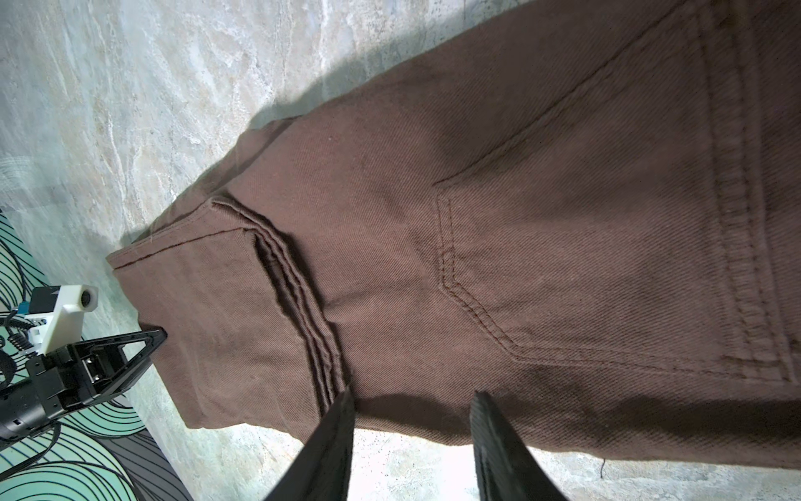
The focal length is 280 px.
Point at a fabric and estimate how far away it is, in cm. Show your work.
Position in the image: (521, 225)
Edges: (454, 38), (454, 444)
Apparent size = 444 − 38 = 406 px
Actual size ≈ 20.4 cm
Depth = focal length × actual size / apparent size = 280 × 20.4 / 406 = 14.1 cm
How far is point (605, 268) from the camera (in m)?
0.13
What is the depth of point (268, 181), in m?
0.17
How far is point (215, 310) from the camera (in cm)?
27.6
